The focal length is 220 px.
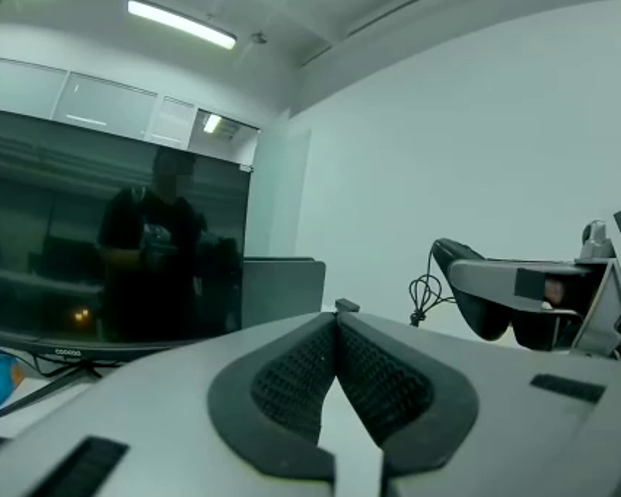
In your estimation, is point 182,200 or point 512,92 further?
point 512,92

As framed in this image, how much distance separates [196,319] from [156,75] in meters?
3.429

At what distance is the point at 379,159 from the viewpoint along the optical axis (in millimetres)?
1668

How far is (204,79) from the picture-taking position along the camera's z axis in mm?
2456

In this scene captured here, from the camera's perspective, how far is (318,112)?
2.377m

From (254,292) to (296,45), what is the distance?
4.107 m

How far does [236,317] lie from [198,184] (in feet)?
0.893

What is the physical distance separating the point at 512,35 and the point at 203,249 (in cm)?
215.2

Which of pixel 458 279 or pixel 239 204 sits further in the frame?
pixel 239 204

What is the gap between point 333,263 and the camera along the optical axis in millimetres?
2073

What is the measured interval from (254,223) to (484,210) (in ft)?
8.491

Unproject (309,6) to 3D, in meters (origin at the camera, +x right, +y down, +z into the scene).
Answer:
(-0.114, -3.182, 1.876)

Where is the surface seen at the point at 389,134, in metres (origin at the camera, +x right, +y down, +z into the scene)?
(0.652, -0.932, 1.579)

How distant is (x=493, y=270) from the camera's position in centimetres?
13.0

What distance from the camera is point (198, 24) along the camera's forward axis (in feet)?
4.864

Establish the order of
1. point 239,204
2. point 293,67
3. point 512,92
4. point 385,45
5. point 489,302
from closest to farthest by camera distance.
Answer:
point 489,302 → point 239,204 → point 512,92 → point 385,45 → point 293,67

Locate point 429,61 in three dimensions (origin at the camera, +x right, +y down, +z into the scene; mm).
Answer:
(962, -1512, 1241)

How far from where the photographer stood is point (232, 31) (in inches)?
88.74

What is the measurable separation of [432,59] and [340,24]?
202.1 centimetres

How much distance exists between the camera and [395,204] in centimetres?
155.0

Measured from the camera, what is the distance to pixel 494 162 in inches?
38.55

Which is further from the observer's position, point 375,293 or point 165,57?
point 165,57

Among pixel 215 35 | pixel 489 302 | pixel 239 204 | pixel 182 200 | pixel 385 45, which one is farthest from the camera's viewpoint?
pixel 385 45
